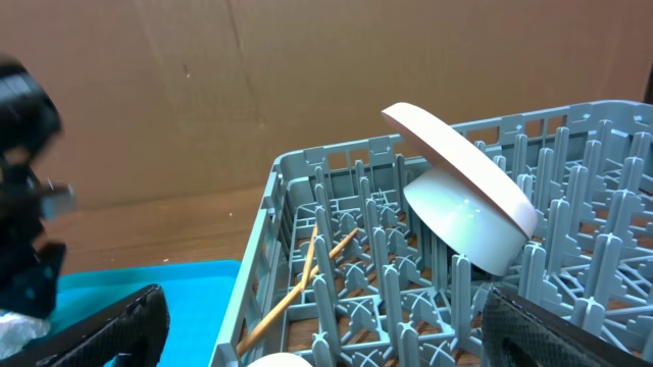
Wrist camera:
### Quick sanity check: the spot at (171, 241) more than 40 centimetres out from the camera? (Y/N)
Y.

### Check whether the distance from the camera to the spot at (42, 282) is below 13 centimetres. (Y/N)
N.

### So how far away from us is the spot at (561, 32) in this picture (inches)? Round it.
20

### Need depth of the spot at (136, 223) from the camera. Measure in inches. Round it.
23

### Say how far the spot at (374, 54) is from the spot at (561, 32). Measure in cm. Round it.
29

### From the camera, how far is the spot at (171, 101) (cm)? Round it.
58

